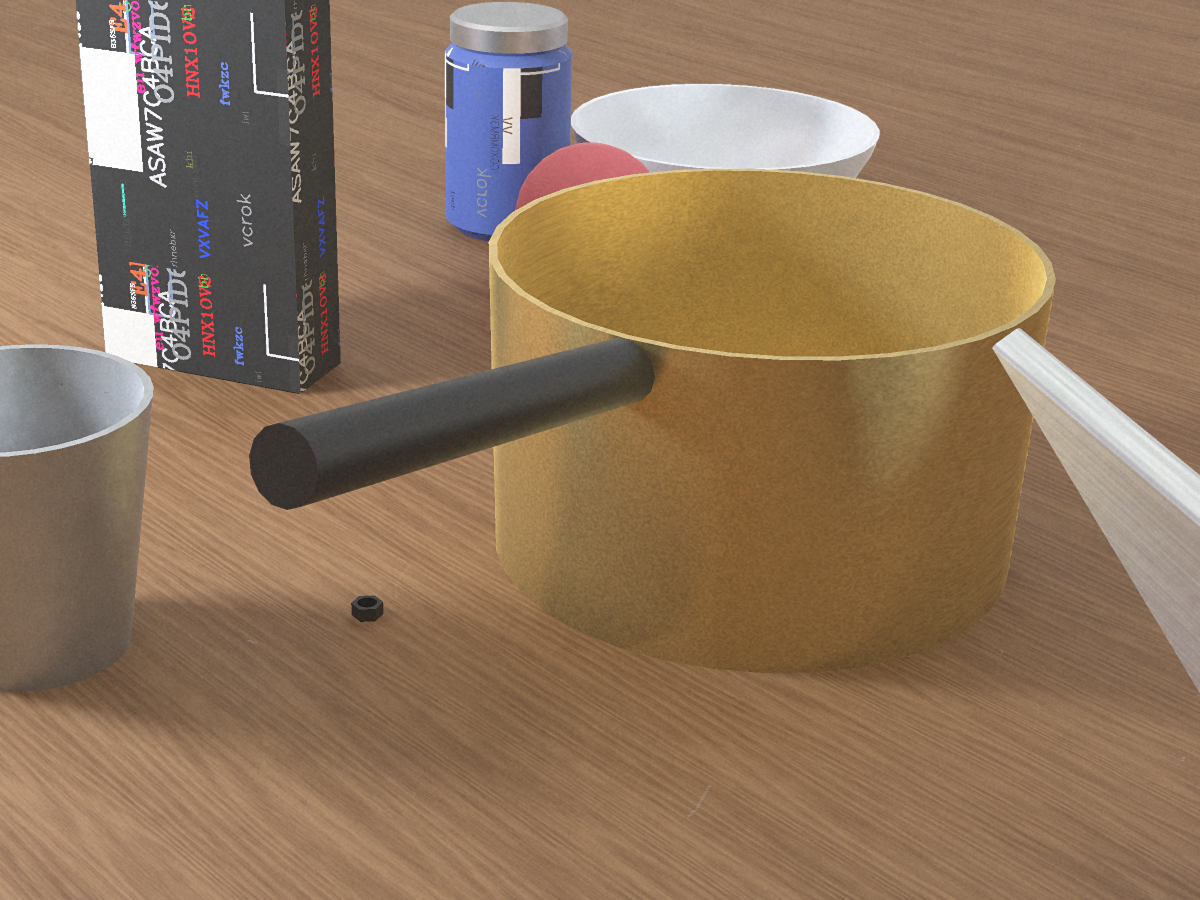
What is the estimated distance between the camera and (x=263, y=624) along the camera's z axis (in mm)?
686

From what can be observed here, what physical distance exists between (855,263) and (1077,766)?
0.827 feet

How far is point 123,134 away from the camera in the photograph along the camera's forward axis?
2.768 feet

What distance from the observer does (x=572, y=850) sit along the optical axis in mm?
575

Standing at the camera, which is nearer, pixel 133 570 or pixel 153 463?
pixel 133 570

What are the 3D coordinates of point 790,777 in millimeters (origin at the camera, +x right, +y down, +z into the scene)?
(59, 101, 611)

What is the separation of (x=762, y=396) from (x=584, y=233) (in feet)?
0.585

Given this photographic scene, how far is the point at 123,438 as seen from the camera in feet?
2.028

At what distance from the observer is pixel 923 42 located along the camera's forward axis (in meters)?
1.487

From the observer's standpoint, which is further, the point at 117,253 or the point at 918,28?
the point at 918,28

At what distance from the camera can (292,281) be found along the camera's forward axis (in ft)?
2.764

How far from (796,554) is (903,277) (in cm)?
18.3

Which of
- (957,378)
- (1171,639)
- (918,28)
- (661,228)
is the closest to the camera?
(1171,639)

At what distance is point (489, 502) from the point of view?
776mm

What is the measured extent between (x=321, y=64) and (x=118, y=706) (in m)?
0.313

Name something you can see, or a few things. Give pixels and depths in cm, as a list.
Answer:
- nut (367, 608): 68.8 cm
- jar (502, 106): 101.5 cm

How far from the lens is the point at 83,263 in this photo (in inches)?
39.62

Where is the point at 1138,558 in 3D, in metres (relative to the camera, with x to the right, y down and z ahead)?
(0.130, 0.026, 0.480)
